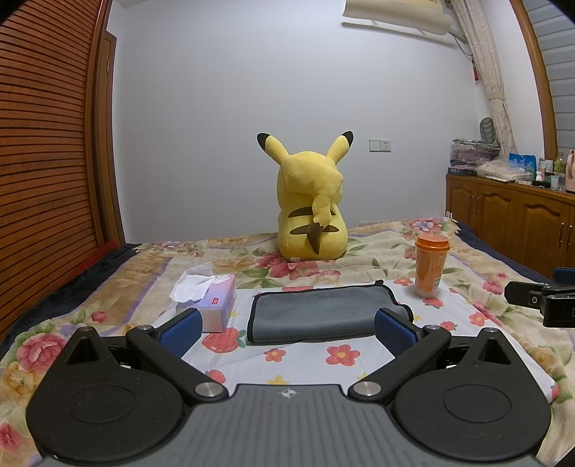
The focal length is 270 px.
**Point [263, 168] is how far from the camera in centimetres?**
176

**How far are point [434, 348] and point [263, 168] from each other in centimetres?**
180

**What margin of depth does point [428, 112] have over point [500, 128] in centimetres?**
36

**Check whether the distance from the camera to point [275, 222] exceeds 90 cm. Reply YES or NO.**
YES.

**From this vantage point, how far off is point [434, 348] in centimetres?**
7

